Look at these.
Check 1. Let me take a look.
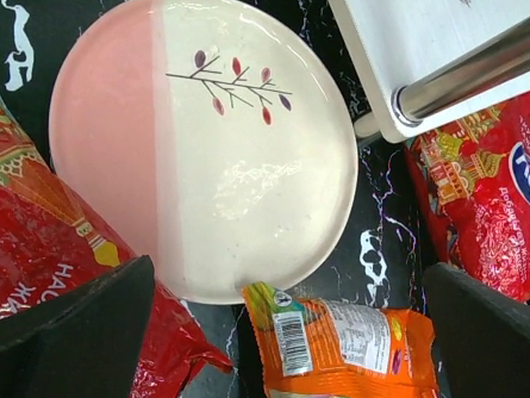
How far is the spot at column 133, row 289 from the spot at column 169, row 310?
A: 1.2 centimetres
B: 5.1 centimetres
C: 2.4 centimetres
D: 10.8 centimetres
D
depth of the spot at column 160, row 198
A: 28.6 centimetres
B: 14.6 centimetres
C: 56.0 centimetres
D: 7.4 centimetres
A
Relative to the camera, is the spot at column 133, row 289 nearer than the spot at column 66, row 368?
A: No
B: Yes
A
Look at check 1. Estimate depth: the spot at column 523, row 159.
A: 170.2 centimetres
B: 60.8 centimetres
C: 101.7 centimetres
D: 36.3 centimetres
D
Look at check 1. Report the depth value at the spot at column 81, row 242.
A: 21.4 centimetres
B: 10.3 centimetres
A
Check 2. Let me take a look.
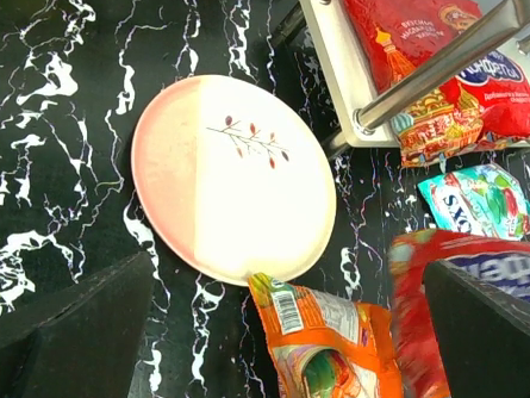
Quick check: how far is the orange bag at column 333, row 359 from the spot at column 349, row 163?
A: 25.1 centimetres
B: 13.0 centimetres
A
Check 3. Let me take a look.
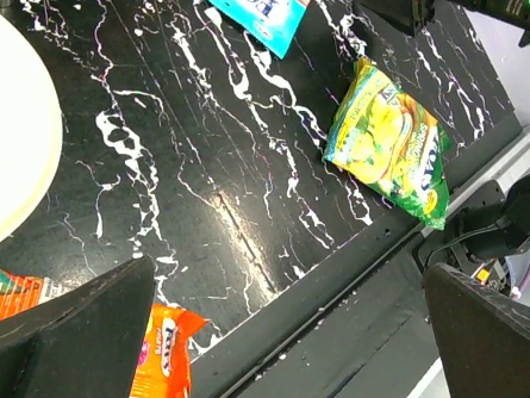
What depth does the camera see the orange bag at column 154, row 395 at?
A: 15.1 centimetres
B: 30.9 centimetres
B
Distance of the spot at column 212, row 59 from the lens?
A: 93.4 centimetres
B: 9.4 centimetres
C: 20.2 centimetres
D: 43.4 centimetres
D
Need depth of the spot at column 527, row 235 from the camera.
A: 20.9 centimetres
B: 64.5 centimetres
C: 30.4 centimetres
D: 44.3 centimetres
D
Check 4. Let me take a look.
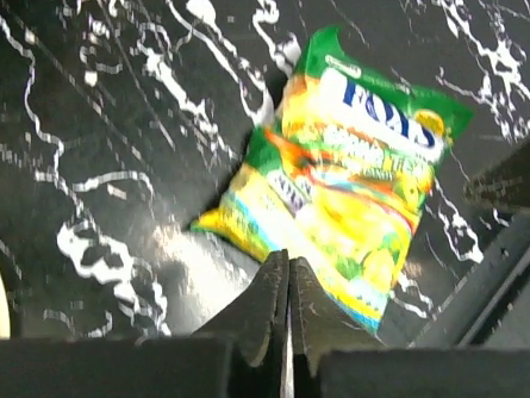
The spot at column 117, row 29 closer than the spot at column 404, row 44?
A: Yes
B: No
A
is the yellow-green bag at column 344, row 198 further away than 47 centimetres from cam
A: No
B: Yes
A
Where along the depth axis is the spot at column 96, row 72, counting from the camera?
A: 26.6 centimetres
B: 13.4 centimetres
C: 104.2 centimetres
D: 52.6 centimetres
A
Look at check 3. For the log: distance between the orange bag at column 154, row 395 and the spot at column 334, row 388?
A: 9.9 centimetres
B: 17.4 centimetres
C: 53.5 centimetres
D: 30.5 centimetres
B
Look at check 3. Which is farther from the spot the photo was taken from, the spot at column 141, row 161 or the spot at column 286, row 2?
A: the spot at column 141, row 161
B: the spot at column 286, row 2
B
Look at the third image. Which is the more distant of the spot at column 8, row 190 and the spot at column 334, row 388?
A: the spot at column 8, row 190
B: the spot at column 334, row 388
B
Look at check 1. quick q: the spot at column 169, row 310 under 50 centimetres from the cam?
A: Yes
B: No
A
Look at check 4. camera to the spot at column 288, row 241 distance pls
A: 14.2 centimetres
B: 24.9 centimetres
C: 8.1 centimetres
B
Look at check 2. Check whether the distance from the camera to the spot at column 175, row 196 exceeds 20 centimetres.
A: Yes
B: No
A
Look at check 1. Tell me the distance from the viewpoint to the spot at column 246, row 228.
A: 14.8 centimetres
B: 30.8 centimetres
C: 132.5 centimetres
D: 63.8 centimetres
B
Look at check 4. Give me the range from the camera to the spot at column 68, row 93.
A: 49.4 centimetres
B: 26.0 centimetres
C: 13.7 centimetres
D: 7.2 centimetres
B
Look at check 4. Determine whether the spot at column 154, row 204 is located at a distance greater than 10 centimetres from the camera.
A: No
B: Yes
B
